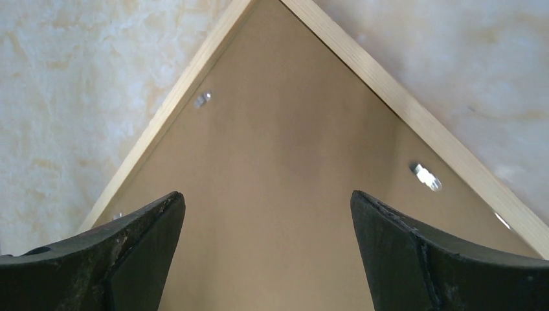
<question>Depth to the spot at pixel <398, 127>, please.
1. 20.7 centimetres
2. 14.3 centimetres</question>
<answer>1</answer>
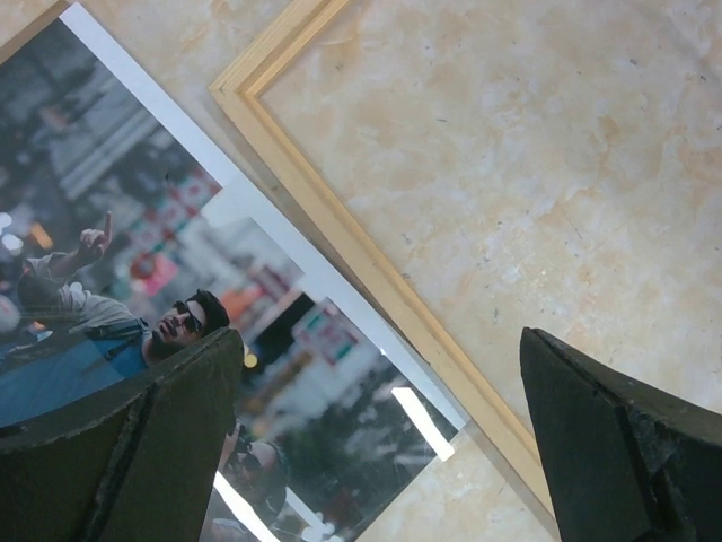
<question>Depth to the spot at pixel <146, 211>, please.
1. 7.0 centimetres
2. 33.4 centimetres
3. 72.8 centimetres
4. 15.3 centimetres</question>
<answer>2</answer>
